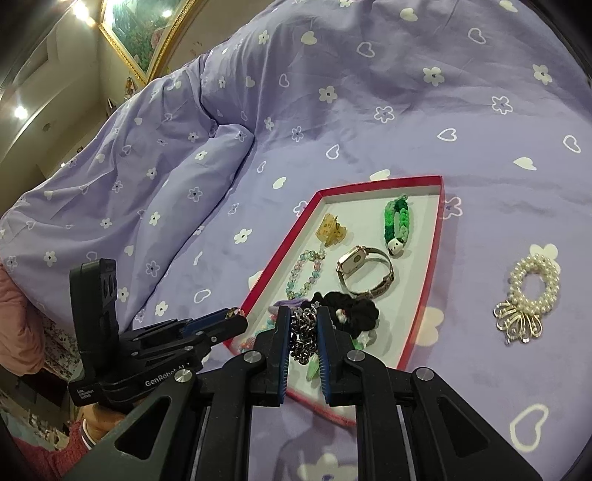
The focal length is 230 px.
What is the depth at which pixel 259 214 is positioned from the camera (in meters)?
0.48

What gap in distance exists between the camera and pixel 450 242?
0.681 feet

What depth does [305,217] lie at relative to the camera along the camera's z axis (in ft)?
1.20

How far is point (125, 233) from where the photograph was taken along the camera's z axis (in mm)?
577

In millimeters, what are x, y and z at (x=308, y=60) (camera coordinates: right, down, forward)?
(18, -440, 380)

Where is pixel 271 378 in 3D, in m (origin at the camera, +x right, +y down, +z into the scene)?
(-0.010, 0.043, 0.070)

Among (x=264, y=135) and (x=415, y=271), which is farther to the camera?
(x=264, y=135)

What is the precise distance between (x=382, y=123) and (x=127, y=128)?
0.86 meters

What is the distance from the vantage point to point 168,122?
679 mm

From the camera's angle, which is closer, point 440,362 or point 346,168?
point 440,362

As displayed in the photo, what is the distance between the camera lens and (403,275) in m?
0.22

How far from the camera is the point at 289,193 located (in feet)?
1.51

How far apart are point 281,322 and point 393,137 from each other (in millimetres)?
393

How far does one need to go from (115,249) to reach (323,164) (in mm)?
659

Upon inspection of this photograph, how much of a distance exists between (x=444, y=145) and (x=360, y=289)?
0.27 metres

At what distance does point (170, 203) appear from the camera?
575mm

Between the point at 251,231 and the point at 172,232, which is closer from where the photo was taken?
the point at 251,231
